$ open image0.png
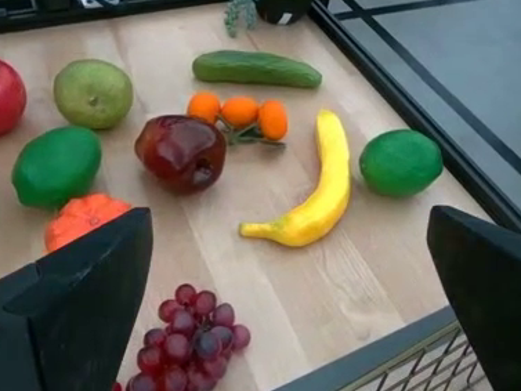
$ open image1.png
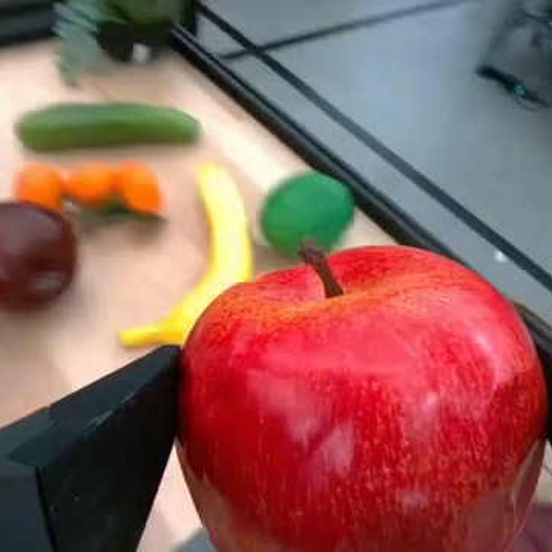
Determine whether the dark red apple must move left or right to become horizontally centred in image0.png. right
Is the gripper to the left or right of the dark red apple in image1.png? right
